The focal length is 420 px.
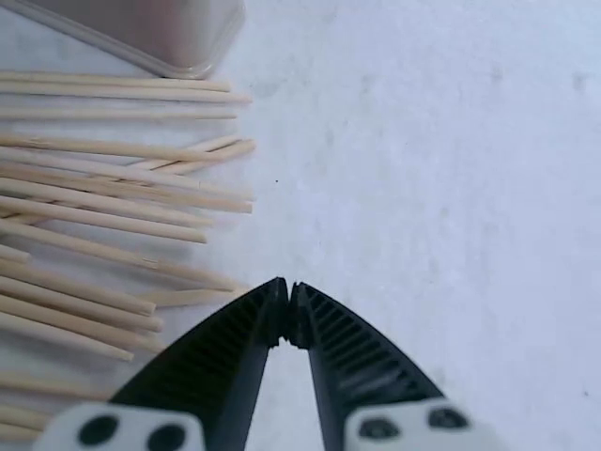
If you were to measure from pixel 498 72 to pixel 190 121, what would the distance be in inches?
7.99

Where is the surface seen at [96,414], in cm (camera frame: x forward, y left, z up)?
(7.4, 3.7, -3.3)

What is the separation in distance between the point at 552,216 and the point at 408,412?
0.212 metres

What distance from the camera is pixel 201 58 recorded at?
0.209 meters

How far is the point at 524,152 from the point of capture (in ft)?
0.850

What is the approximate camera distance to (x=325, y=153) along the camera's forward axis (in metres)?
0.222

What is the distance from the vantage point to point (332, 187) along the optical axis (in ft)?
0.709

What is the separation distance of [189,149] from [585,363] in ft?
0.738

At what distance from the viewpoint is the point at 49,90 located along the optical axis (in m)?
0.187

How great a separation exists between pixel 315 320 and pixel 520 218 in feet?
0.575

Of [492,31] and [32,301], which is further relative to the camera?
[492,31]

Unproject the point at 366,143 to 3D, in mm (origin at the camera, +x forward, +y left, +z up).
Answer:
(232, -31, 45)

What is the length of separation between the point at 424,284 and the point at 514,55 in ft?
0.611

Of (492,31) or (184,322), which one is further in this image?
(492,31)

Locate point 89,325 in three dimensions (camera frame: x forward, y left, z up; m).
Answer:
(0.160, 0.083, -0.038)

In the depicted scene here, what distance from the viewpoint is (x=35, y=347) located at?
158mm

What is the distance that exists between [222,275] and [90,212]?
0.059m

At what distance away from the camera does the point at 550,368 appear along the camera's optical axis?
211 mm

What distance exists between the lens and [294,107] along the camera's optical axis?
22.8 cm

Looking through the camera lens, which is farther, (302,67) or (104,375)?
(302,67)

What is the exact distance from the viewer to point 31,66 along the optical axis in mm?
195
